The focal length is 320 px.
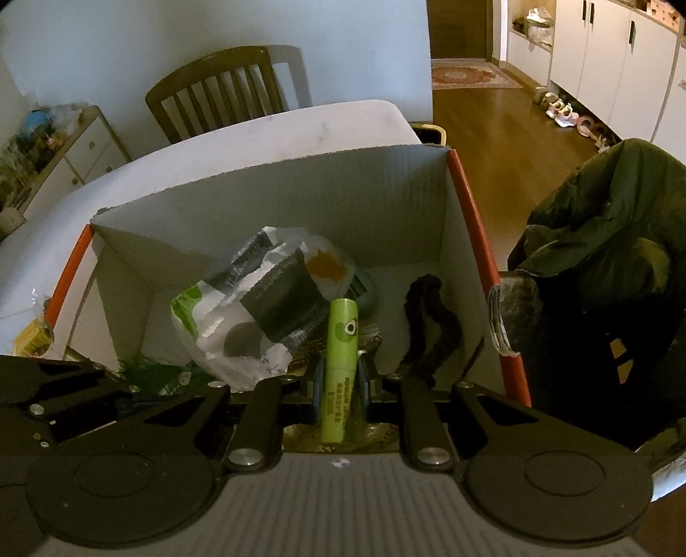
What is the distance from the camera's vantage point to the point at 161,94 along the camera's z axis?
80.3 cm

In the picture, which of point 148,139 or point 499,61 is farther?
point 499,61

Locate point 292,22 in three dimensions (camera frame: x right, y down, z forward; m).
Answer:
(-0.154, -0.865, 0.776)

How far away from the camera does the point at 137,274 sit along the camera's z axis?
0.258 metres

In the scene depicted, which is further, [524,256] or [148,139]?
[148,139]

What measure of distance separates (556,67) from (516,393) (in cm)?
241.6

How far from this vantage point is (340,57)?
35.71 inches

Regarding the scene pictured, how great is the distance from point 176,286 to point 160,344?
0.187 feet

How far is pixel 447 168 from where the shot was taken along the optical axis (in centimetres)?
16.8

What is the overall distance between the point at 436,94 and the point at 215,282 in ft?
7.333

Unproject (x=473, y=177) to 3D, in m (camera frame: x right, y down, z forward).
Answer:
(0.624, -0.514, 1.350)

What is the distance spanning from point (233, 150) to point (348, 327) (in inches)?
14.11

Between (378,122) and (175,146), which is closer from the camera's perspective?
(378,122)

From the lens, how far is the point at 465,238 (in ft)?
0.474

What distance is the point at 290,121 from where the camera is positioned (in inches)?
16.25

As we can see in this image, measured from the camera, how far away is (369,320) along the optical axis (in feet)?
0.738

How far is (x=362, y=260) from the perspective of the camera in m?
0.244

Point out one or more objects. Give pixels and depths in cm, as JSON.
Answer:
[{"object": "table", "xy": [239, 145], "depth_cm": 40.3}, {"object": "open cardboard box", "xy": [278, 196], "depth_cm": 19.6}, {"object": "dark brown scrunchie", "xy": [433, 325], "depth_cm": 19.8}, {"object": "wooden chair", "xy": [219, 89], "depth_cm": 87.8}, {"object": "green lip-balm tube", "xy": [341, 355], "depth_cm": 13.9}, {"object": "dark green jacket", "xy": [608, 266], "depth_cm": 37.1}]
